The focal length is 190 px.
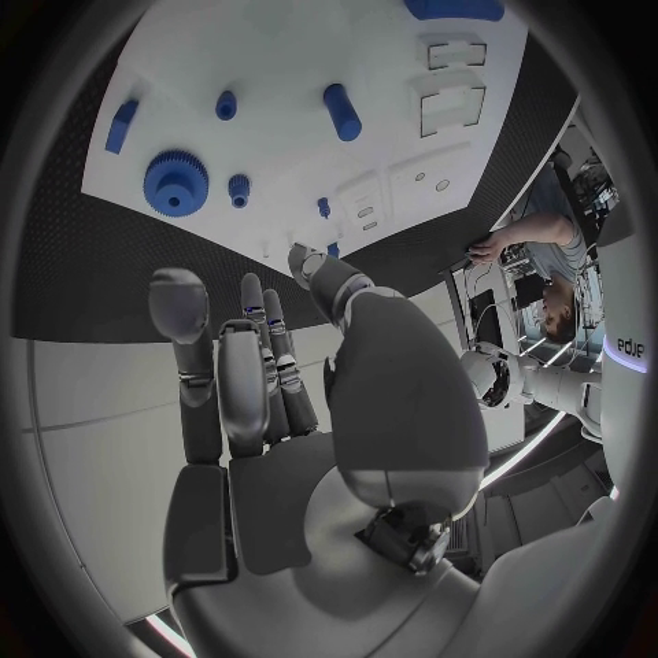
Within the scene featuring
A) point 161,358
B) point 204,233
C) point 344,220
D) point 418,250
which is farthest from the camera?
point 161,358

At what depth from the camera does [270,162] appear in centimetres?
14.3

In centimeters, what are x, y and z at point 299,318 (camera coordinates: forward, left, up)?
(84.1, 10.8, 3.3)

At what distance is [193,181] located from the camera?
4.68 inches

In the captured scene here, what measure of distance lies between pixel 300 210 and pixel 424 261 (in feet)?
1.69

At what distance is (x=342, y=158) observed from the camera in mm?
160

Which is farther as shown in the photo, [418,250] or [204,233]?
[418,250]

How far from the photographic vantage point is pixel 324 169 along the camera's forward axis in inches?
6.65

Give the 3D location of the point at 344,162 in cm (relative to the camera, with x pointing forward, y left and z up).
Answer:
(16.7, -2.3, 14.1)

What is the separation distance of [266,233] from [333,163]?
0.13 m

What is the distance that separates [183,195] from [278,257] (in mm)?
203

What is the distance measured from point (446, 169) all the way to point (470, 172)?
53 mm

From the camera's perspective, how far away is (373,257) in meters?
0.44

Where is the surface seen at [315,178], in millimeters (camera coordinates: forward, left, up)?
(179, 8, 131)

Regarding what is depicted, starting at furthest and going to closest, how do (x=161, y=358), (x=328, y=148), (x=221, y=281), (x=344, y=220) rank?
1. (x=161, y=358)
2. (x=221, y=281)
3. (x=344, y=220)
4. (x=328, y=148)

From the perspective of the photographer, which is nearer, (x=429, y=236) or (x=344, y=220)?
(x=344, y=220)

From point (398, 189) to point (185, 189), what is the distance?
0.812ft

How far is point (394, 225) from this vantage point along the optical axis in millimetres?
301

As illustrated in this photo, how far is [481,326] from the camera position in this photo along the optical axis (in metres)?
0.63

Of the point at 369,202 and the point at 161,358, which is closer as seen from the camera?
the point at 369,202

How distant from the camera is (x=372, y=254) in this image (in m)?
0.43

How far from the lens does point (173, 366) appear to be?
84.3 centimetres

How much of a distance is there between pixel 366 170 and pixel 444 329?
4.658ft
